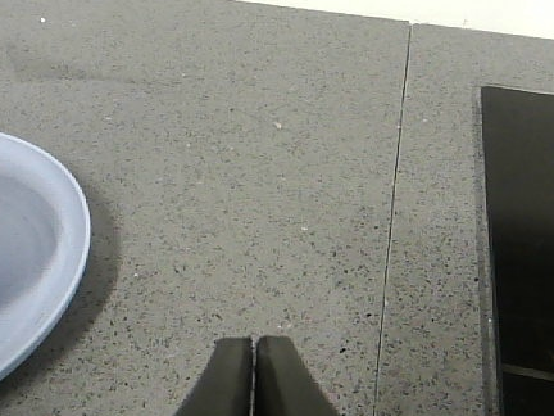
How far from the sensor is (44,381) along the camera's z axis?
1.024 feet

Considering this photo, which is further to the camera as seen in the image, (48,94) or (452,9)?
(452,9)

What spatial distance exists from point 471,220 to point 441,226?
22mm

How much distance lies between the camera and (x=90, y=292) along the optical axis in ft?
1.174

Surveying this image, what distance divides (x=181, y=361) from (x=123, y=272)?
73 mm

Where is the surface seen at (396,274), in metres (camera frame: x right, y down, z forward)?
(0.071, 0.039, 0.378)

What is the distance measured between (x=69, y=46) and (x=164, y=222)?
0.820 feet

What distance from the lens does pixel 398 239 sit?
1.312ft

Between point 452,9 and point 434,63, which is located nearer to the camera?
point 434,63

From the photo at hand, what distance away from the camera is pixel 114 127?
47.7 centimetres

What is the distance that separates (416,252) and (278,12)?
1.084 ft

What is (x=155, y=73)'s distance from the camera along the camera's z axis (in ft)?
1.757

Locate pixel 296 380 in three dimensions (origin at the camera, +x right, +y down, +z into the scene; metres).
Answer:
(0.003, 0.027, 0.097)

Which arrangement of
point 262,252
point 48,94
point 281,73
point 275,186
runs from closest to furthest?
point 262,252 → point 275,186 → point 48,94 → point 281,73

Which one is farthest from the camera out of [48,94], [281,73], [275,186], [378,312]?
[281,73]

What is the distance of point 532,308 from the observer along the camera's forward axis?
0.361 metres

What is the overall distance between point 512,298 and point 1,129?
0.373 m

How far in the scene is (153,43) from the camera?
1.883ft

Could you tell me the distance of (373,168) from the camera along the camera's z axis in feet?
1.483

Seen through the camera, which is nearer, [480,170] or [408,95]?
[480,170]

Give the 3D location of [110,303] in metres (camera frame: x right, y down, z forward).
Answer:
(-0.093, 0.054, 0.351)

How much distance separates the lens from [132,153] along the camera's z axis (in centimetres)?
45.4

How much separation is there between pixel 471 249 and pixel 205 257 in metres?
0.164
